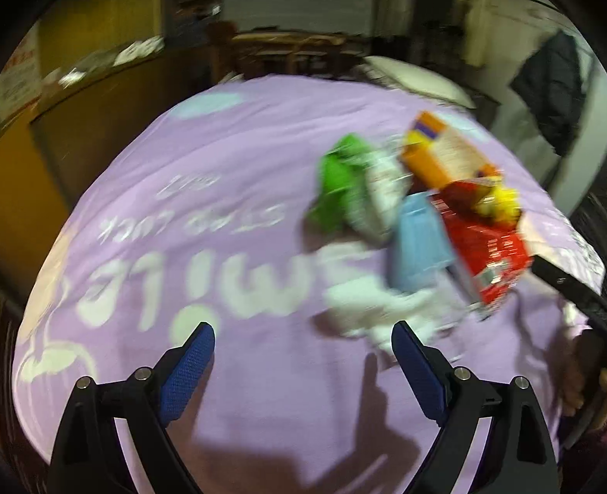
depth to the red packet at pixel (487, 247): 0.142 m
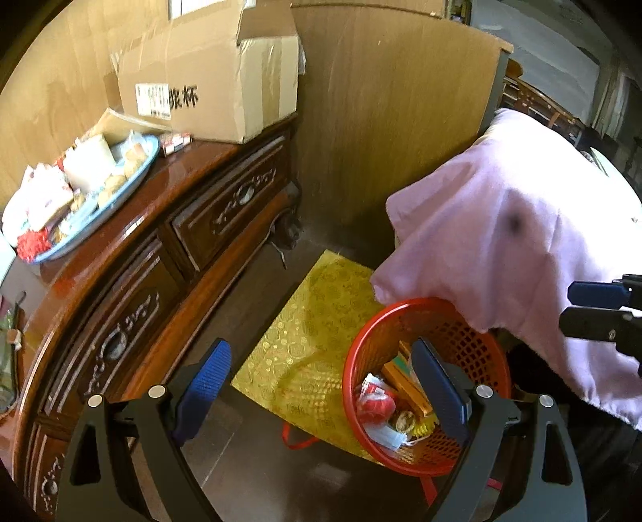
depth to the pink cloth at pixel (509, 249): 0.186 m
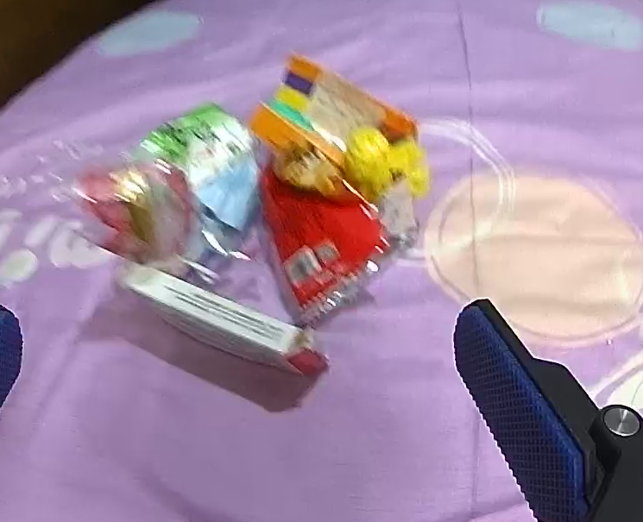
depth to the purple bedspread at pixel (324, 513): 0.223 m
